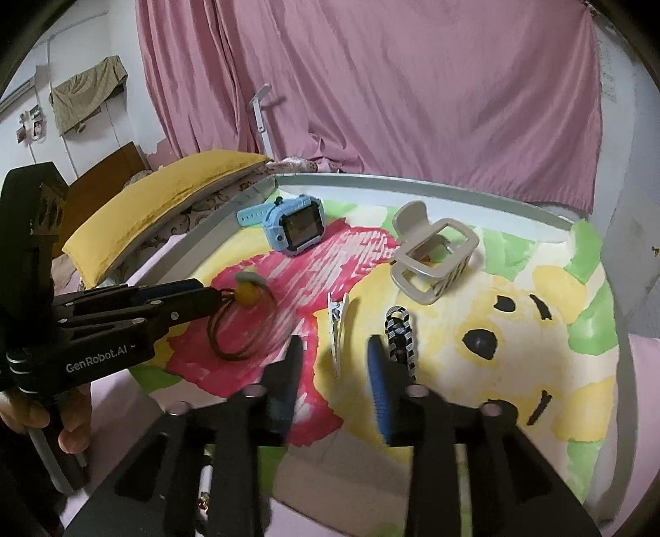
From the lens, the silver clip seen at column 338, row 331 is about 15.1 cm away.
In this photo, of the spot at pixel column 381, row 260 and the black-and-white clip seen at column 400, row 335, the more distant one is the spot at pixel column 381, row 260.
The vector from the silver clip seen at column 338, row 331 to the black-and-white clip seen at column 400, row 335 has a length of 3.8 cm.
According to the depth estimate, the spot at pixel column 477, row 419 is 6.5 cm from the camera.
